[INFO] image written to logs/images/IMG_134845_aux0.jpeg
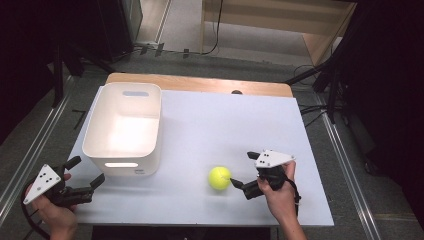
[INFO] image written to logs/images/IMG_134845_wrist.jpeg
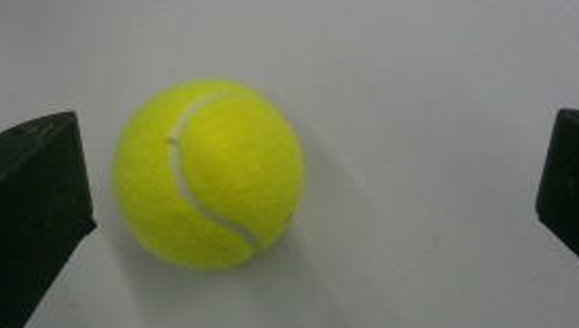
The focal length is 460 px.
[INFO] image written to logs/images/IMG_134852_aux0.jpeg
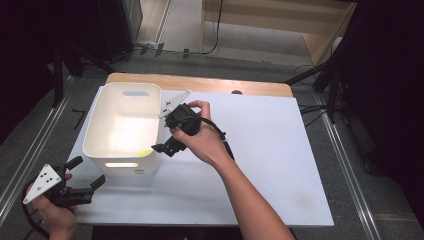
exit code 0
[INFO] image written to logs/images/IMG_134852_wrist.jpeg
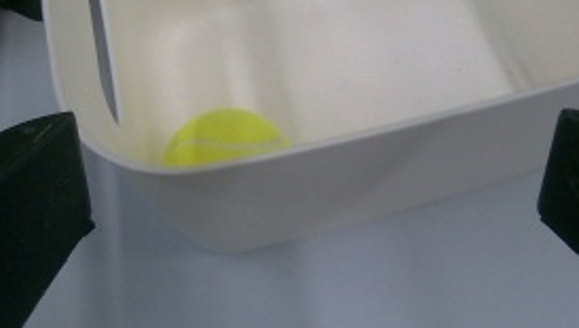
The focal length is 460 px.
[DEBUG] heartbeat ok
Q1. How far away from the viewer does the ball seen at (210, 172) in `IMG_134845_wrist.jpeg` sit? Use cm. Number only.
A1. 13.6

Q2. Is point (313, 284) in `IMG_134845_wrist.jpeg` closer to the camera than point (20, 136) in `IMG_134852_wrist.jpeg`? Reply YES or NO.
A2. NO.

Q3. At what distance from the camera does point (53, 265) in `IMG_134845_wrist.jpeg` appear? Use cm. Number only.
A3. 7.7

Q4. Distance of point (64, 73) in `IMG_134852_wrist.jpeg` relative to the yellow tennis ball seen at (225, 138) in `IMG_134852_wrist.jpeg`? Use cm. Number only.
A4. 14.8

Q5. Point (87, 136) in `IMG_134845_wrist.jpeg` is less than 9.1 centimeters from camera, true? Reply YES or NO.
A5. NO.

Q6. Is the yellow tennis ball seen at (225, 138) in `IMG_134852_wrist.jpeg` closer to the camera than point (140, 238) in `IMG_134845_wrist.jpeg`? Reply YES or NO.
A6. NO.

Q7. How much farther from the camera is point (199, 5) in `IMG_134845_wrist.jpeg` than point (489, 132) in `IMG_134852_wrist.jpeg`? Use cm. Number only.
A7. 10.9

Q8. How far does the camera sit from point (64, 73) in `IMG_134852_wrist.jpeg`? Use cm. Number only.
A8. 13.0

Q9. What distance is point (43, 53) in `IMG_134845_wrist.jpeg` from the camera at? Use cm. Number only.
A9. 24.0

